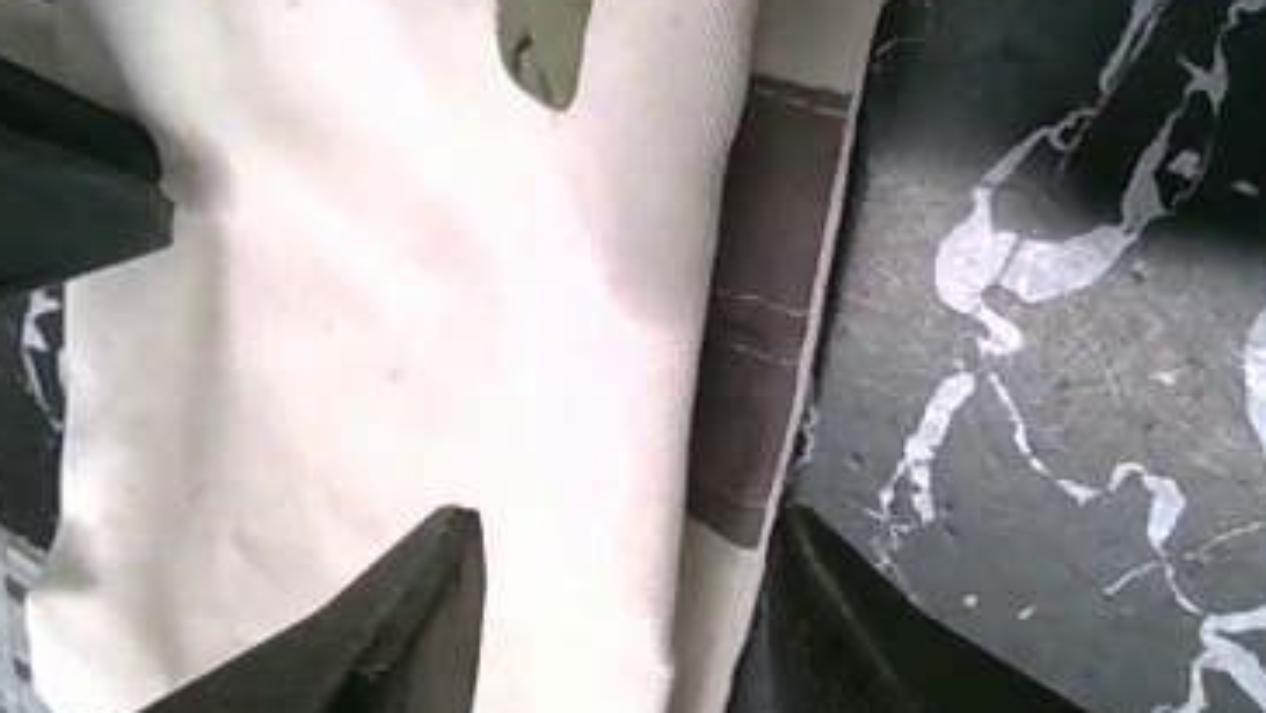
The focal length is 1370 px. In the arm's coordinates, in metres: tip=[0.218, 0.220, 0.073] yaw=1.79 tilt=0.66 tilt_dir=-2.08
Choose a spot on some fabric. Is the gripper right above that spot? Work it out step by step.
Fabric: pixel (426, 297)
Where the gripper would land: (843, 338)
Offset right in the image ~ -0.065 m
Offset up in the image ~ -0.003 m
Image right, in the arm's axes = (cos(yaw), sin(yaw)) = (cos(1.79), sin(1.79)) = (-0.217, 0.976)
Image up, in the arm's axes = (-sin(yaw), cos(yaw)) = (-0.976, -0.217)
Move = offset right * image right + offset up * image up = -0.065 * (-0.217, 0.976) + (-0.003) * (-0.976, -0.217) = (0.017, -0.063) m
Target = tip + move = (0.218, 0.220) + (0.017, -0.063) = (0.235, 0.157) m
Length of the move = sqrt(0.017**2 + (-0.063)**2) = 0.065 m
Lined up (within 0.02 m)? 0.065 >= 0.02, so no
